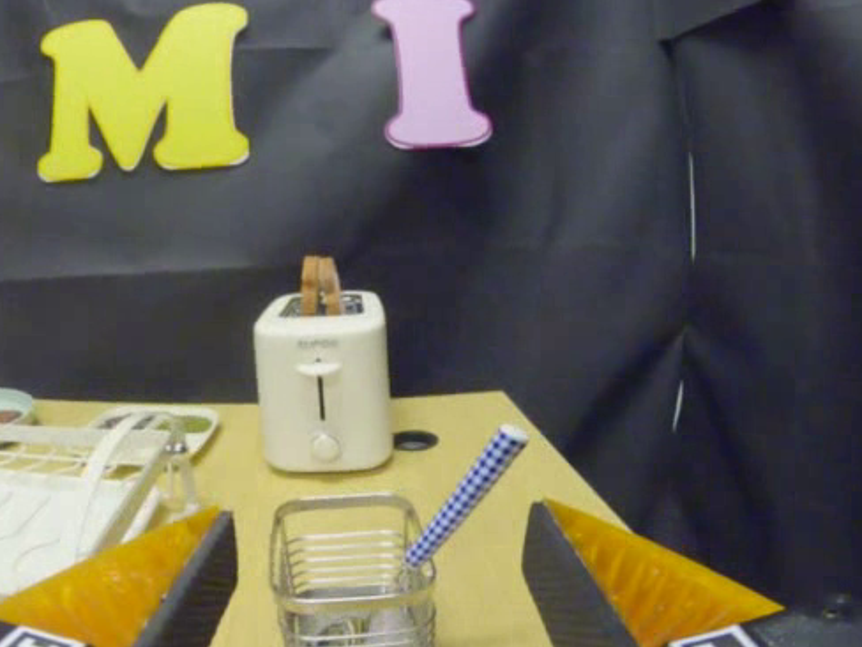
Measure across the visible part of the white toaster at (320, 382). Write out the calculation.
Actual size ≈ 11.7 cm
Edges: (258, 385), (387, 379)
Apparent size = sqrt((387 - 258)^2 + (385 - 379)^2) = 129 px
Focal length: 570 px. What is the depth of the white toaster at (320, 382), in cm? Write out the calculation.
Depth = focal length * actual size / apparent size = 570 * 11.7 / 129 = 51.7 cm
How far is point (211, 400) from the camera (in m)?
0.83
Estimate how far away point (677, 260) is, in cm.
86.9
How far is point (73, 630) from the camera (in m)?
0.07
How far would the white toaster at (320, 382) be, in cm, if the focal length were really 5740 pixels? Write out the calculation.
Depth = focal length * actual size / apparent size = 5740 * 11.7 / 129 = 520.6 cm
